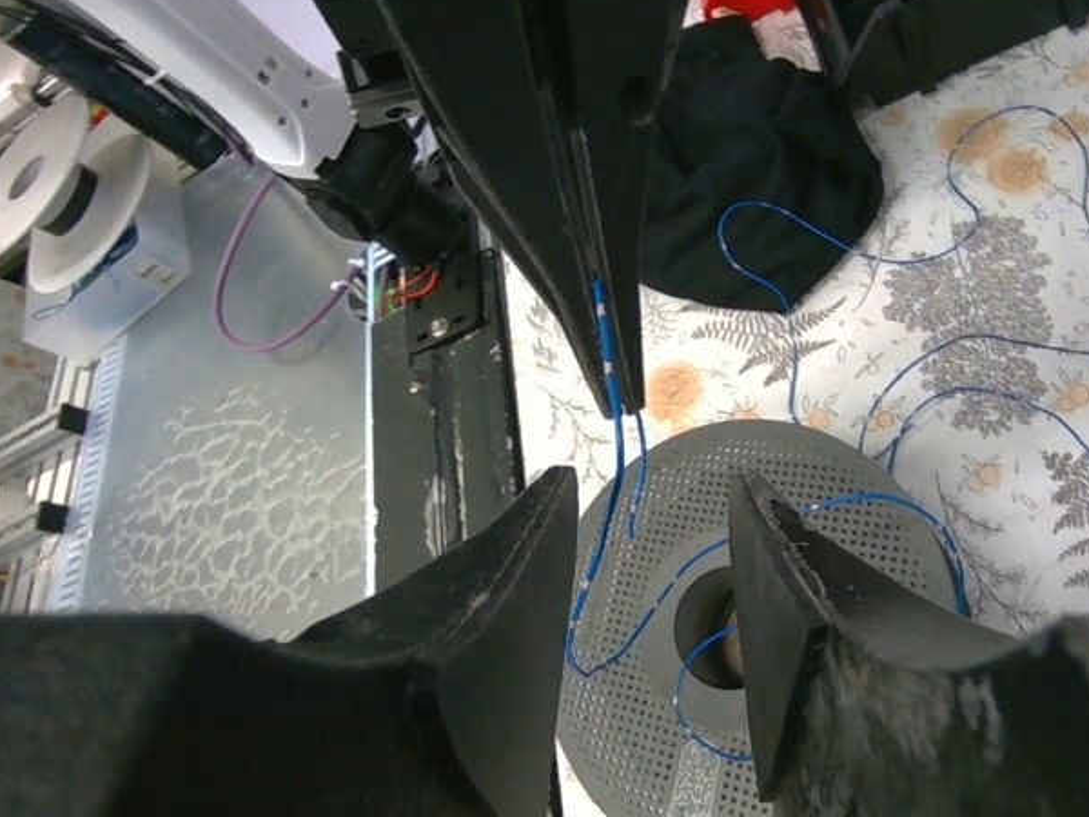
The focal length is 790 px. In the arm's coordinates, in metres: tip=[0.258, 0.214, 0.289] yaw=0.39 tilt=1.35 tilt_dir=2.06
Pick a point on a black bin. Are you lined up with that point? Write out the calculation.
Black bin: pixel (913, 9)
Going straight down, the gripper lands at: (914, 657)
Offset right in the picture ≈ 0.061 m
Offset up in the picture ≈ 0.334 m
Picture right, in the arm's axes = (cos(yaw), sin(yaw)) = (cos(0.39), sin(0.39)) = (0.925, 0.380)
Picture up, in the arm's axes = (-sin(yaw), cos(yaw)) = (-0.380, 0.925)
Move = offset right * picture right + offset up * picture up = 0.061 * (0.925, 0.380) + 0.334 * (-0.380, 0.925) = (-0.070, 0.332) m
New position = tip + move = (0.258, 0.214) + (-0.070, 0.332) = (0.188, 0.546) m
Length of the move = sqrt((-0.070)^2 + 0.332^2) = 0.339 m
Lined up (within 0.02 m)? 0.339 >= 0.02, so no
